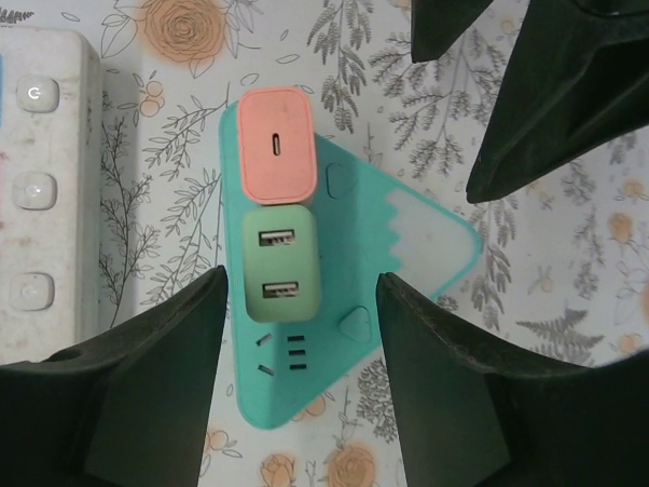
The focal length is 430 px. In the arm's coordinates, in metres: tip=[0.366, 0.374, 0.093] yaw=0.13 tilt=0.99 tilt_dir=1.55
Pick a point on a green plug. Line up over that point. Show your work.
Green plug: at (278, 280)
Where the gripper would land: (301, 280)
Error right in the image ≈ -0.009 m
Error up in the image ≈ 0.001 m
Image right, in the arm's axes = (cos(yaw), sin(yaw)) = (cos(0.13), sin(0.13)) = (0.992, 0.130)
Image up, in the arm's axes = (-sin(yaw), cos(yaw)) = (-0.130, 0.992)
Move = error right * image right + error up * image up = -0.009 * (0.992, 0.130) + 0.001 * (-0.130, 0.992) = (-0.009, 0.000) m
New position = tip + move = (0.366, 0.374) + (-0.009, 0.000) = (0.357, 0.374) m
Length of the move = sqrt((-0.009)^2 + 0.000^2) = 0.009 m
Already lined up (within 0.02 m)? 0.009 < 0.02, so yes
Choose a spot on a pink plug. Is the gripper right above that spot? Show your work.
Pink plug: at (276, 146)
Where the gripper would land: (301, 280)
Error right in the image ≈ -0.010 m
Error up in the image ≈ 0.048 m
Image right, in the arm's axes = (cos(yaw), sin(yaw)) = (cos(0.13), sin(0.13)) = (0.992, 0.130)
Image up, in the arm's axes = (-sin(yaw), cos(yaw)) = (-0.130, 0.992)
Move = error right * image right + error up * image up = -0.010 * (0.992, 0.130) + 0.048 * (-0.130, 0.992) = (-0.016, 0.046) m
New position = tip + move = (0.366, 0.374) + (-0.016, 0.046) = (0.350, 0.420) m
Length of the move = sqrt((-0.016)^2 + 0.046^2) = 0.049 m
Lined up (within 0.02 m)? 0.049 >= 0.02, so no
